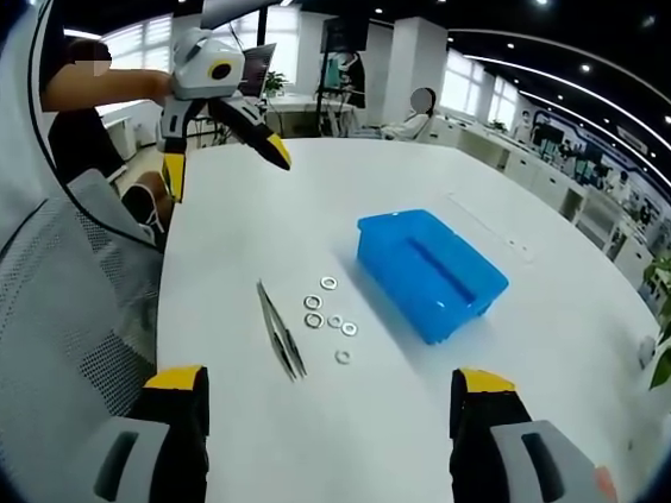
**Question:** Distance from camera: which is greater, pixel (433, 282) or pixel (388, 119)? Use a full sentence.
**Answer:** Of pixel (433, 282) and pixel (388, 119), the one sitting further away is pixel (388, 119).

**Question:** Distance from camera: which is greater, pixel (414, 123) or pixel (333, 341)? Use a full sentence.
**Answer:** Of pixel (414, 123) and pixel (333, 341), the one sitting further away is pixel (414, 123).

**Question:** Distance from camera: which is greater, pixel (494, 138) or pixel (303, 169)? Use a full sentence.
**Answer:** Of pixel (494, 138) and pixel (303, 169), the one sitting further away is pixel (494, 138).

